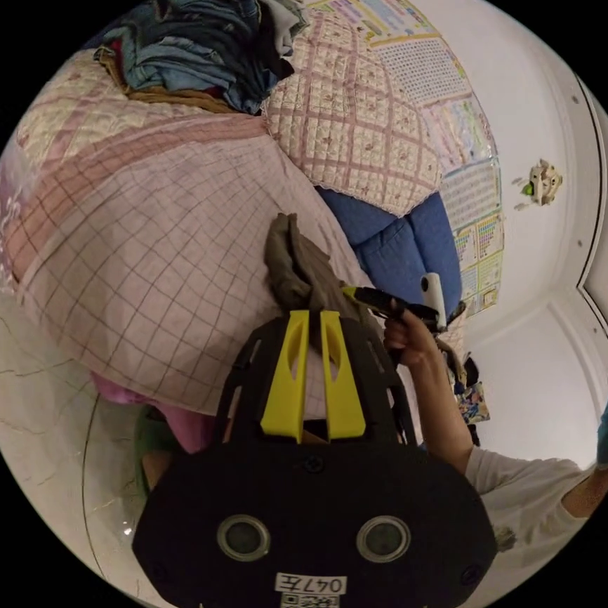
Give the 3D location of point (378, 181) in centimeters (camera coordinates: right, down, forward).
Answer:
(47.5, -81.0, 109.6)

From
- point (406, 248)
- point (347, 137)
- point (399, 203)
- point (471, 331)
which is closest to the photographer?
point (347, 137)

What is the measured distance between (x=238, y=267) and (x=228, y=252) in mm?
33

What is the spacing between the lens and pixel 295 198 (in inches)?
31.67

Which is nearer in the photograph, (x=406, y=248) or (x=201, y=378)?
(x=201, y=378)

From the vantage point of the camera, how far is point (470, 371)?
318.5cm

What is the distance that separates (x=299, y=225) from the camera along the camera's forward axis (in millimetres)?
711

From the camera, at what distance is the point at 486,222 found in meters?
1.898

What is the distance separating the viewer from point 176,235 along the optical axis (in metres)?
0.252

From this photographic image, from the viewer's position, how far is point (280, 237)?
1.597ft

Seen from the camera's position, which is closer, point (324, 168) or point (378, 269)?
point (324, 168)

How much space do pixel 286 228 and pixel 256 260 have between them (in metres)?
0.182

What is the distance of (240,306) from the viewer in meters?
0.313

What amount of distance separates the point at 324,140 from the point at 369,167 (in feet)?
1.099

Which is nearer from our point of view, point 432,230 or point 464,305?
point 432,230

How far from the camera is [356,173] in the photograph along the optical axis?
104.5 centimetres

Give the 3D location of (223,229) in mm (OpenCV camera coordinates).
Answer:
(-153, -139, 343)

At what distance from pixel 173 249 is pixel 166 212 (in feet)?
0.223

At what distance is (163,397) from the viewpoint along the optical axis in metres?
0.187

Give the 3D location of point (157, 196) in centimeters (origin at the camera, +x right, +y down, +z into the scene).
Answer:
(-23.0, -16.8, 23.4)

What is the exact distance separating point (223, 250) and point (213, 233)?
0.124 feet

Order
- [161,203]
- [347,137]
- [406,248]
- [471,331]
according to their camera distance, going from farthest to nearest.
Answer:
[471,331] > [406,248] > [347,137] > [161,203]

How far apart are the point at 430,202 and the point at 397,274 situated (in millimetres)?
714
